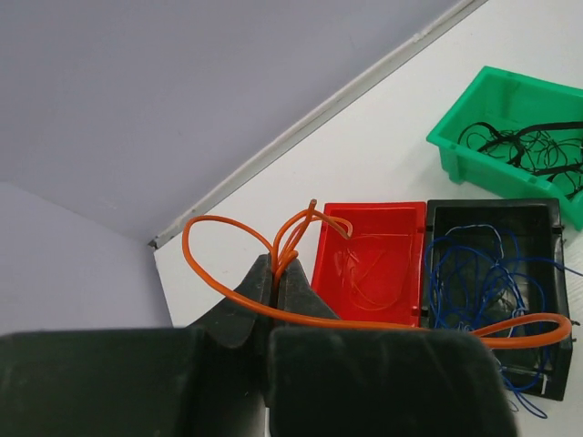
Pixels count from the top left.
Along the camera's viewing axis, pixel (431,74) is 55.1 centimetres out.
Measured in 3D, the distance from pixel (113,158) to pixel (145,93) is 11.3 centimetres.
The scene depth at pixel (42,295) is 40.8 centimetres.
Between pixel (359,31) and pixel (353,305), the one closer to the camera is pixel (353,305).
The segment joining pixel (353,305) and pixel (431,74) has a length of 37.7 centimetres.
Relative to the camera, pixel (113,158) sits at a depth of 51.6 centimetres.
